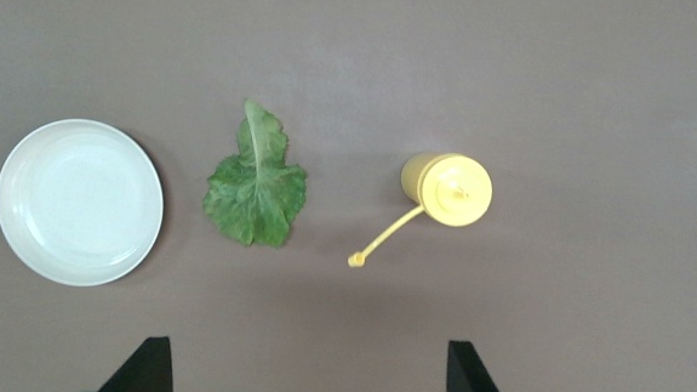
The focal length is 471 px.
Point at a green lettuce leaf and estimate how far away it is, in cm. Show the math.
Position in the image: (255, 191)
Edges: (233, 238), (284, 133)
Size in pixels = sqrt((284 - 233)^2 + (238 - 133)^2) = 117 px
Real size: about 14.1 cm
Distance from the camera = focal length * real size / size in pixels = 471 * 14.1 / 117 = 56.8 cm
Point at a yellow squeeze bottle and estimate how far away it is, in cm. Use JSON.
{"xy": [448, 191], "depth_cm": 40.3}
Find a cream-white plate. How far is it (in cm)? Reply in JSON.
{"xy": [79, 201], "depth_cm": 56.9}
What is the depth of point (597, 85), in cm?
56.3
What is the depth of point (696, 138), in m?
0.567
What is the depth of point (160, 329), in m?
0.587
